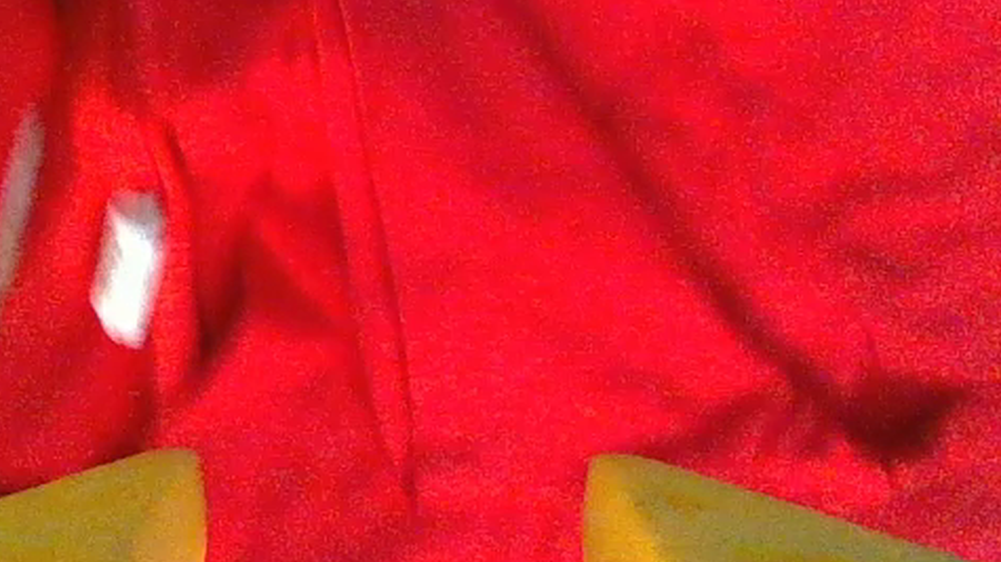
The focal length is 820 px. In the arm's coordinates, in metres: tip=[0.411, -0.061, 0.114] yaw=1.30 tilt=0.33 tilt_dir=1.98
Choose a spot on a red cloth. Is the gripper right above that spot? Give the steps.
Red cloth: at (576, 114)
Going straight down, the gripper lands at: (284, 242)
Offset right in the image ≈ 0.069 m
Offset up in the image ≈ 0.025 m
Image right, in the arm's axes = (cos(yaw), sin(yaw)) = (cos(1.30), sin(1.30)) = (0.267, 0.964)
Image up, in the arm's axes = (-sin(yaw), cos(yaw)) = (-0.964, 0.267)
Move = offset right × image right + offset up × image up = 0.069 × (0.267, 0.964) + 0.025 × (-0.964, 0.267) = (-0.006, 0.073) m
Target = tip + move = (0.411, -0.061) + (-0.006, 0.073) = (0.405, 0.012) m
Length of the move = √((-0.006)² + 0.073²) = 0.073 m
Lined up (within 0.02 m)? 0.073 ≥ 0.02, so no
